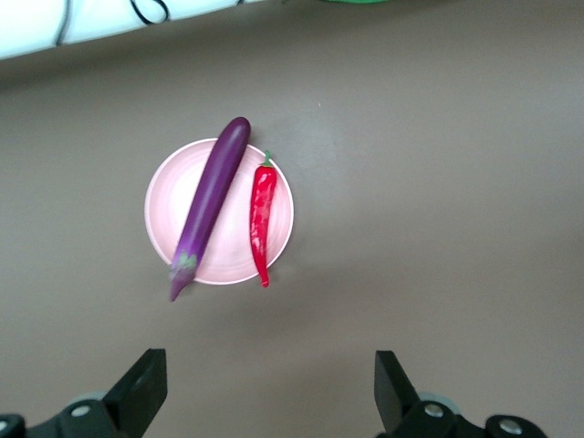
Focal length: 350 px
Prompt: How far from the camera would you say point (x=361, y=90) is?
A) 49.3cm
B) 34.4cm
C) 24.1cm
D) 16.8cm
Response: A

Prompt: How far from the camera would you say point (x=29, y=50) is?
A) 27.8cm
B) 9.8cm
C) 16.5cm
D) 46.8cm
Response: D

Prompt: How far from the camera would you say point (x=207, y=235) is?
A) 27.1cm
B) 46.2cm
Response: B

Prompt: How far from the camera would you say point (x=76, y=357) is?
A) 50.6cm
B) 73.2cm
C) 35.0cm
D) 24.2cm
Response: A

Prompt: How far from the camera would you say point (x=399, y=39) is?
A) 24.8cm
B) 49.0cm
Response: B

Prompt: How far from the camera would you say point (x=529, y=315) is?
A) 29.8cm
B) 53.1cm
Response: B

